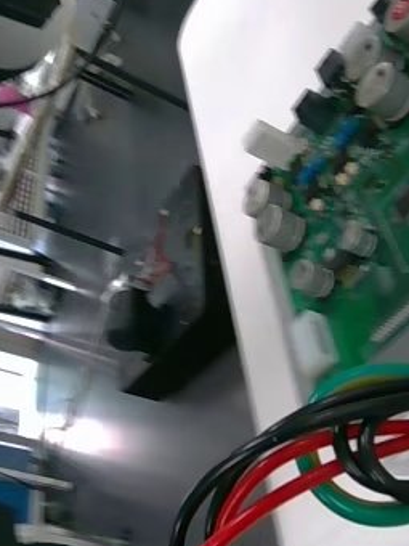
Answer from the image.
Taking the spot at pixel (238,134) as the reference, the spot at pixel (23,397) is farther away by 2.9 meters.
Taking the spot at pixel (148,522) as the reference, the spot at pixel (109,100) is farther away by 2.0 meters.
Taking the spot at pixel (4,524) as the reference, the spot at pixel (137,281) is farther away by 1.8 meters.
The segment joining the spot at pixel (137,281) and the spot at pixel (238,134) has a length of 1.5 meters.
The spot at pixel (82,513) sits 2.5 meters from the camera.
The straight-line distance between the spot at pixel (148,522) and the spot at pixel (109,100) is 2.8 meters.
The 3D distance between the spot at pixel (23,397) and the spot at pixel (4,524) comes to 3.4 meters.
